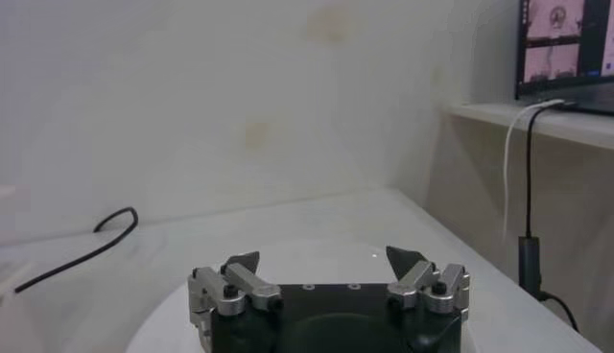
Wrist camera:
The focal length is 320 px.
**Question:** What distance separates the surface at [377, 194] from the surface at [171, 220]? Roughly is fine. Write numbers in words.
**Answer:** forty-one centimetres

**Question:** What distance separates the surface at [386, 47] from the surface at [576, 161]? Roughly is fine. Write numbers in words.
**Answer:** fifty-four centimetres

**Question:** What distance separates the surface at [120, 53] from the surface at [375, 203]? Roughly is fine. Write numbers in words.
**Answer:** fifty-one centimetres

